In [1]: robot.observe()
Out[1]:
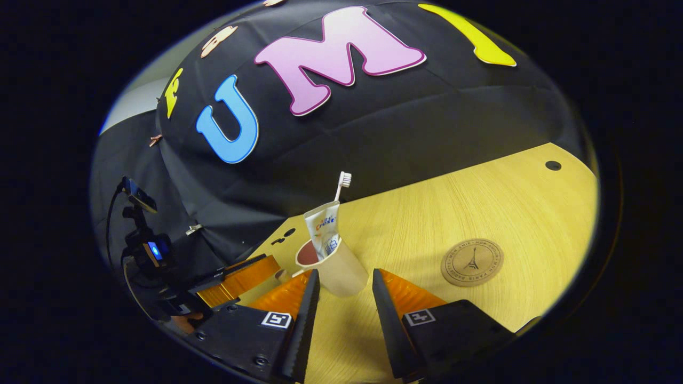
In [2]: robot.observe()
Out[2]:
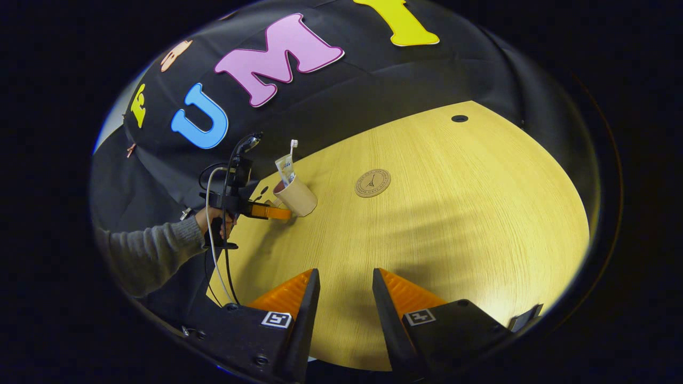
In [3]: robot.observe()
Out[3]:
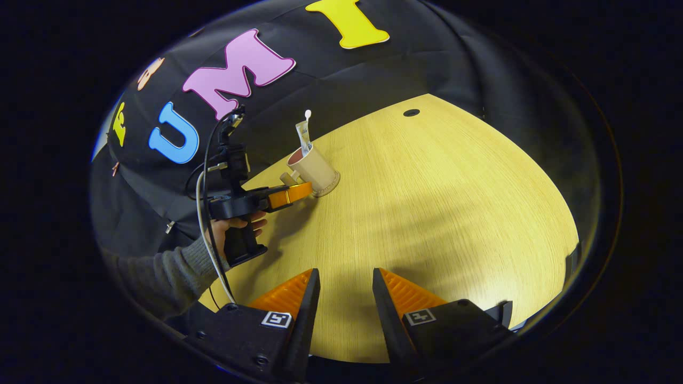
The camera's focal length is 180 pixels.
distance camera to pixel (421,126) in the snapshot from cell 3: 0.375 m
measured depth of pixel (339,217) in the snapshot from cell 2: 0.370 m
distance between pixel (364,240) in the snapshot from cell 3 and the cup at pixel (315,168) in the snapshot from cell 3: 0.207 m
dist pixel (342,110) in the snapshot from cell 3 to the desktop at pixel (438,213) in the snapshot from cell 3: 0.518 m
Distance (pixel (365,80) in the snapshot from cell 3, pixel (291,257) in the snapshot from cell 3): 0.617 m
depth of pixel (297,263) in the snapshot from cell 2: 0.333 m
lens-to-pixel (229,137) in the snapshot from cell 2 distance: 0.570 m
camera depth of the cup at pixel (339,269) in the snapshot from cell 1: 0.190 m
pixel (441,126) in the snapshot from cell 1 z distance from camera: 0.327 m
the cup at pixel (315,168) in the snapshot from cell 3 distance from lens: 0.369 m
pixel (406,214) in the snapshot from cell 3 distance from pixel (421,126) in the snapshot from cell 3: 0.286 m
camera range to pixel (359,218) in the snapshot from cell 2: 0.337 m
